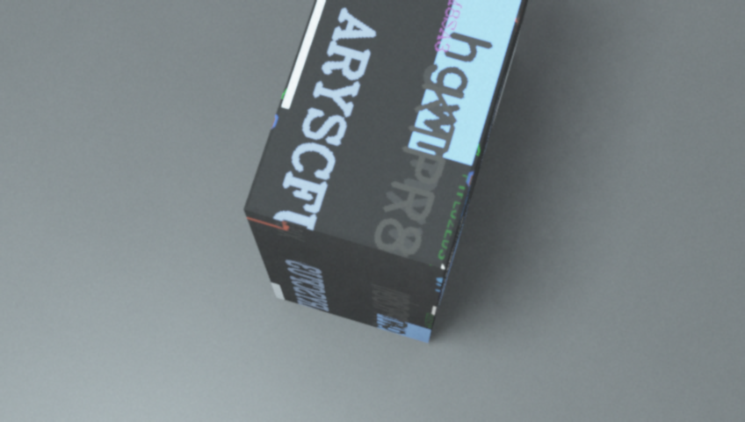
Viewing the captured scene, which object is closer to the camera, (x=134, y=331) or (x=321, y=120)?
(x=321, y=120)

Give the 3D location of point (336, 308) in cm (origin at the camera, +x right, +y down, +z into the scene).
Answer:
(-1.0, 2.6, 35.7)

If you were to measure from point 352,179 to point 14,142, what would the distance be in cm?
14.3

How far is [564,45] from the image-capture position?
389mm

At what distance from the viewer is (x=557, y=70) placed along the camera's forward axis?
387 millimetres

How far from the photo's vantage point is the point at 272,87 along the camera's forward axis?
38.6 cm

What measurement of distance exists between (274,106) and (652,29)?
0.112m

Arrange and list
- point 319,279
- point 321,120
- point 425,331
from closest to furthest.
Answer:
point 321,120, point 319,279, point 425,331

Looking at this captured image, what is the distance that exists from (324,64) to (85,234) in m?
0.120

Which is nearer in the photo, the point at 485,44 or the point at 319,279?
the point at 485,44

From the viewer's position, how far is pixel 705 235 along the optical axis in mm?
374

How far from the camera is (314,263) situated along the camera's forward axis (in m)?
0.309

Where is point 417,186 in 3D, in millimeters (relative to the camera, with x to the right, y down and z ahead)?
(9, -5, 279)

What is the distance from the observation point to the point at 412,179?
279 mm

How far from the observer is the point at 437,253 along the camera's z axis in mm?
275

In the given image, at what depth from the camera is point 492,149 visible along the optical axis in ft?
1.250

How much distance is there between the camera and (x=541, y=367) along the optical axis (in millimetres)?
365

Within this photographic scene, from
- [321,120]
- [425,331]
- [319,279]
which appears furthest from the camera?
[425,331]

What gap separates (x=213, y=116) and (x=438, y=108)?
0.117 m

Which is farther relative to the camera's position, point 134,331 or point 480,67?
point 134,331

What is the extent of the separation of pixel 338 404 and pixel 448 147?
10.8 centimetres

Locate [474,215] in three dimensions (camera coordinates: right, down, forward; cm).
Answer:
(2.9, 0.1, 37.6)

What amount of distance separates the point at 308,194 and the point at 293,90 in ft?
0.077
